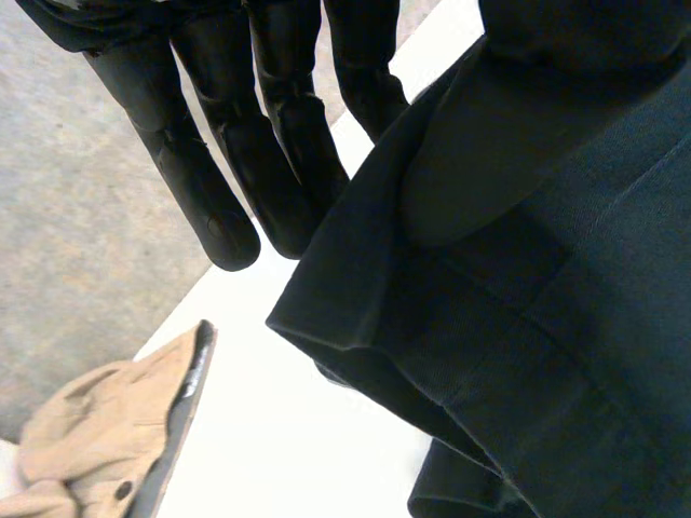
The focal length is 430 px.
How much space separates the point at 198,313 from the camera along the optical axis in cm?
66.7

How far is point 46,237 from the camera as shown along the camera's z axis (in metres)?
0.647

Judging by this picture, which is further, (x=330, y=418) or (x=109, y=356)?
(x=109, y=356)

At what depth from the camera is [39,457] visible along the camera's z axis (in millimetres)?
586

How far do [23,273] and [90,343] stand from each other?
0.490 feet

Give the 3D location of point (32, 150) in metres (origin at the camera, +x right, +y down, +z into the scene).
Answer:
(-0.464, -0.166, 0.621)

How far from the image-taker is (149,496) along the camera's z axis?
0.409 meters

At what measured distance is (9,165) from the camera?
1.998 feet

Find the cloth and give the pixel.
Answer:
(561, 357)

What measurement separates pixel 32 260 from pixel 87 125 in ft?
0.736

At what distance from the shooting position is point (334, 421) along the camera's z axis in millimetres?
326

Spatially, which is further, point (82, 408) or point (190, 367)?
point (82, 408)

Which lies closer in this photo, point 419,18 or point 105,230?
point 105,230

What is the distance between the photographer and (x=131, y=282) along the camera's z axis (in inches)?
28.34

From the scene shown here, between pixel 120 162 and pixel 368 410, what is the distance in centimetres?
59.6

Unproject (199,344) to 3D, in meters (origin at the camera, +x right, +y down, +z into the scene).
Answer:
(-0.188, 0.105, 0.540)

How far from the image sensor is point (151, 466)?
43.7cm

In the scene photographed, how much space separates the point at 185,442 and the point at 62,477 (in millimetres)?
192
